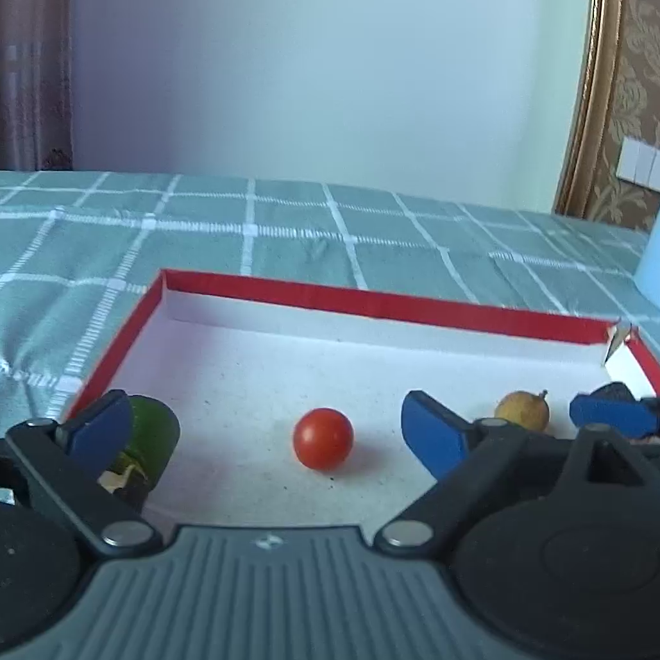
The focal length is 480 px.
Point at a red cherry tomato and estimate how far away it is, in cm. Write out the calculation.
Location: (322, 437)
Opposite edges: (293, 439), (353, 439)
Size in pixels = 353 - 293 = 60 px
Actual size ~ 2.5 cm
Depth = focal length * actual size / size in pixels = 480 * 2.5 / 60 = 20.0 cm
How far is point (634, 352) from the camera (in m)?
0.249
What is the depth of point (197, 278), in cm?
28.0
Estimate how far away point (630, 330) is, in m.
0.261
